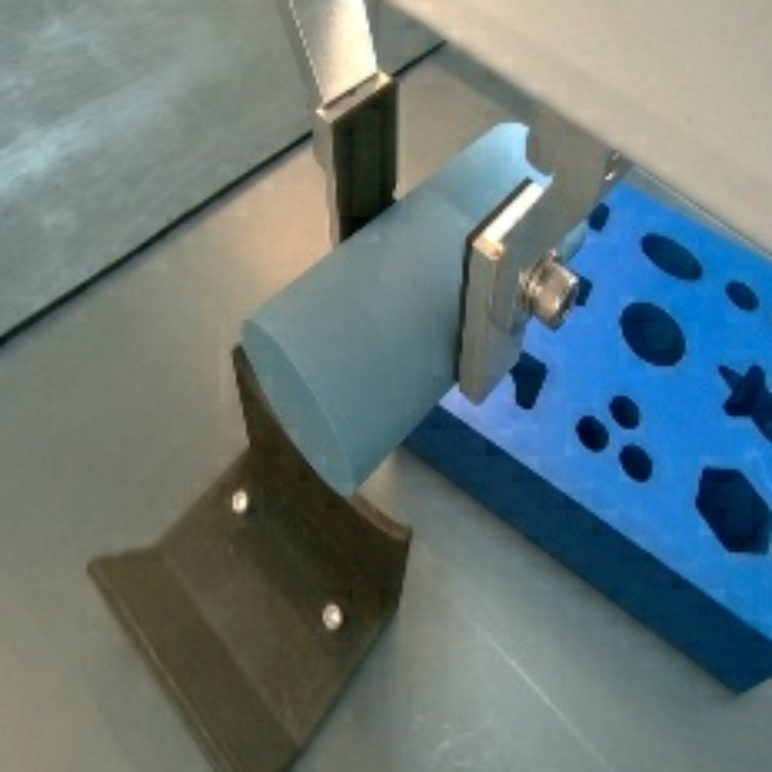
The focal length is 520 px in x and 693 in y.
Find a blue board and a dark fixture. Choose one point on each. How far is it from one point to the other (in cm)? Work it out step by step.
Blue board: at (663, 427), depth ~ 30.4 cm
Dark fixture: at (267, 613), depth ~ 28.0 cm
Difference in the image plane ~ 23.9 cm
Depth difference = 30.4 - 28.0 = 2.4 cm
Straight-line distance = sqrt(difference in the image plane**2 + depth difference**2) = sqrt(23.9**2 + 2.4**2) = 24.0 cm
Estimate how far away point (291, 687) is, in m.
0.26
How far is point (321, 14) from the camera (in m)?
0.13
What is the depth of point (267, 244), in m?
0.42
